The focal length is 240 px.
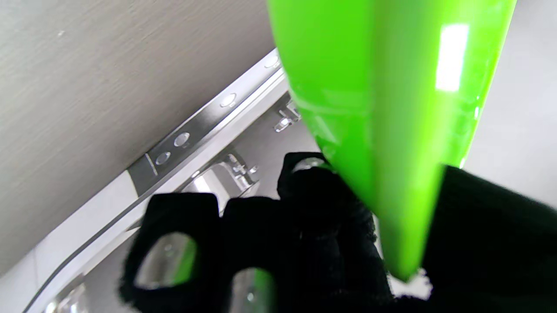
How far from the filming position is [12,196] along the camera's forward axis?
0.954 ft

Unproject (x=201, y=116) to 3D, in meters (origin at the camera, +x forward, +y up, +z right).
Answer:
(0.394, 0.063, -0.137)

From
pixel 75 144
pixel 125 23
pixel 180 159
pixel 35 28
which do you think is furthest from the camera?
pixel 180 159

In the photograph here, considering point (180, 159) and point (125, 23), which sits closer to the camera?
point (125, 23)

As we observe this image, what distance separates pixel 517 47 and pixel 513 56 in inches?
0.63

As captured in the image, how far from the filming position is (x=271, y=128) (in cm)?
36.2

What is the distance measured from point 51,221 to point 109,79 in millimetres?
269

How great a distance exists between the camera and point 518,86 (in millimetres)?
297

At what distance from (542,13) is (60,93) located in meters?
0.617

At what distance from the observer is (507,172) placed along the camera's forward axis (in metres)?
0.274

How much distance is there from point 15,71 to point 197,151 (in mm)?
206

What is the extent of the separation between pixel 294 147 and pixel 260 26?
19.4cm

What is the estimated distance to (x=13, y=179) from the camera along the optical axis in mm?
277

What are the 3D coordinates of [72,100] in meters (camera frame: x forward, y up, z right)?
(0.263, 0.060, -0.237)

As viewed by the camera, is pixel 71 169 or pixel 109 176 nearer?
pixel 71 169

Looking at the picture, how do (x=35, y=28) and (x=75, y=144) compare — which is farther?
(x=75, y=144)

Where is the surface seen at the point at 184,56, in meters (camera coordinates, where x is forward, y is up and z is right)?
(0.315, 0.131, -0.133)

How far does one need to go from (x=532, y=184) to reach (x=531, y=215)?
307 mm

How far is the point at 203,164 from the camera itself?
0.359 m

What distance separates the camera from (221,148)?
1.189 feet

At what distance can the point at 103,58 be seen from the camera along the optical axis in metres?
0.252

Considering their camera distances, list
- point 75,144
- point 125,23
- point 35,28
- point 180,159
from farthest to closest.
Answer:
point 180,159 → point 75,144 → point 125,23 → point 35,28

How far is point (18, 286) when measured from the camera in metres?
0.369
